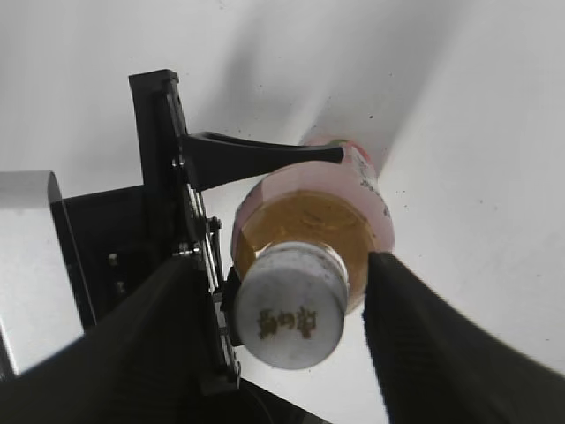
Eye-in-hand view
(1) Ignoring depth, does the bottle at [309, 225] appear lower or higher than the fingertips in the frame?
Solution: The bottle at [309, 225] is higher in the frame.
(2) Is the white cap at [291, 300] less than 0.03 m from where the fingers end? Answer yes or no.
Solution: yes
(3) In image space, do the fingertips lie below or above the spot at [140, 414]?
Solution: In the picture, the fingertips are above the spot at [140, 414].
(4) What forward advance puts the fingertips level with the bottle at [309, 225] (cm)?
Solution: The remaining forward travel before the fingers are even with the bottle at [309, 225] is 1.9 cm.
